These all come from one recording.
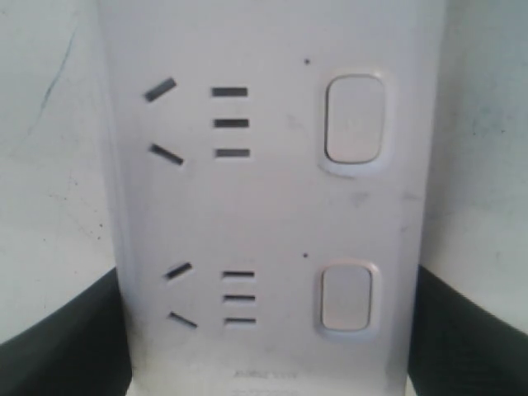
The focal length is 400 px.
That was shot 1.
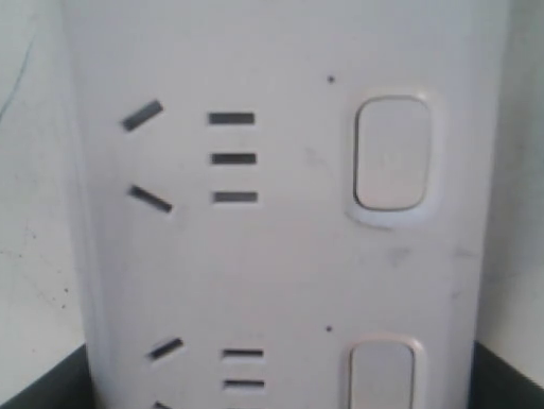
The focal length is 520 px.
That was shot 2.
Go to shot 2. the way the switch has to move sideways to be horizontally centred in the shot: left.
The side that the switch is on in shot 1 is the right.
